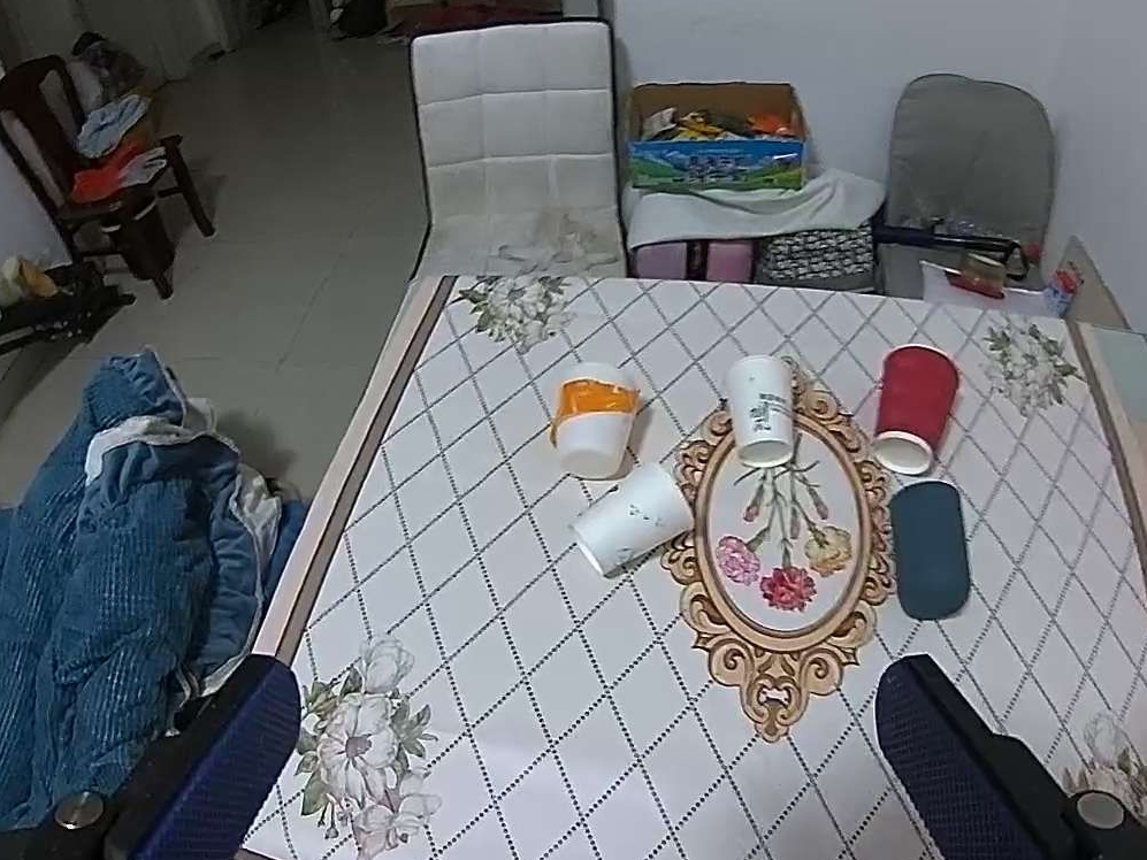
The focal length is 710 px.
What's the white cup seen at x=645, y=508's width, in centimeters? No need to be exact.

roughly 6 cm

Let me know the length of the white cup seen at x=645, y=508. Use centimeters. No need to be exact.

That's around 10 cm.

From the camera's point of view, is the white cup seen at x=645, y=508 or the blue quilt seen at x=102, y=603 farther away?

The blue quilt, it's more distant.

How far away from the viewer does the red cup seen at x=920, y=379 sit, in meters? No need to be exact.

0.65 m.

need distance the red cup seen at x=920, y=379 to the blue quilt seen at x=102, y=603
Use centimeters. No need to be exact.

Roughly 112 cm in a straight line.

